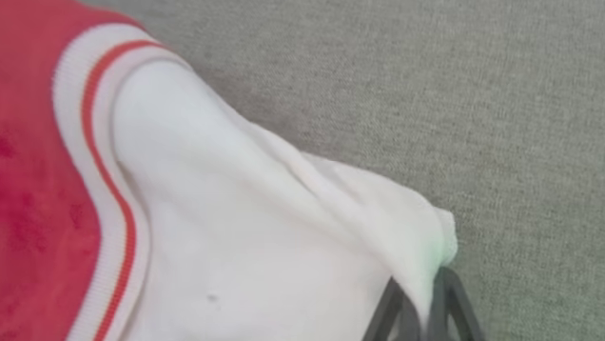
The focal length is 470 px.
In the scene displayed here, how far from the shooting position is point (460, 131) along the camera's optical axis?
0.166 metres

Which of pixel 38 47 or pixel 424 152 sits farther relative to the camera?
pixel 424 152

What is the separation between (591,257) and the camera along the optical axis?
13.3 cm

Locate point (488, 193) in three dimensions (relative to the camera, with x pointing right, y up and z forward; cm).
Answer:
(6.2, -0.8, 15.1)

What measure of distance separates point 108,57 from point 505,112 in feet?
0.417

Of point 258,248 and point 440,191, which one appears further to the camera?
point 440,191

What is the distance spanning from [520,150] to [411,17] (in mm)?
80

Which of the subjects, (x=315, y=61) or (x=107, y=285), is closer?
(x=107, y=285)

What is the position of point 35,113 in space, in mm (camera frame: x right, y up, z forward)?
(-67, 14, 139)

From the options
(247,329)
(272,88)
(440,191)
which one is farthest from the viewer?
(272,88)

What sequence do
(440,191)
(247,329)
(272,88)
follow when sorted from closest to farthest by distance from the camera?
(247,329) < (440,191) < (272,88)

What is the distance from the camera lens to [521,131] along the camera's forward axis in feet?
0.529

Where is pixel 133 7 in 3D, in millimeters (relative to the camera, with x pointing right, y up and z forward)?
(-73, 72, 236)

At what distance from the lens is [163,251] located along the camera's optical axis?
0.136 m

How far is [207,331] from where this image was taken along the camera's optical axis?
0.423 ft

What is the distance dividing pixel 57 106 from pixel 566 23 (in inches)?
7.35

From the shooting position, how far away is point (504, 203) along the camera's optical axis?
14.8cm

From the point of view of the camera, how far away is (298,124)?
0.592 feet

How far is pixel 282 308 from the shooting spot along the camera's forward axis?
12.0 centimetres

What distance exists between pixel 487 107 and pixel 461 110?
0.033ft

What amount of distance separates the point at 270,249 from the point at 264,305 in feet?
0.046

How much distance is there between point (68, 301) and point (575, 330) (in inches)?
5.65

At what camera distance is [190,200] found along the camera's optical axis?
0.426 ft
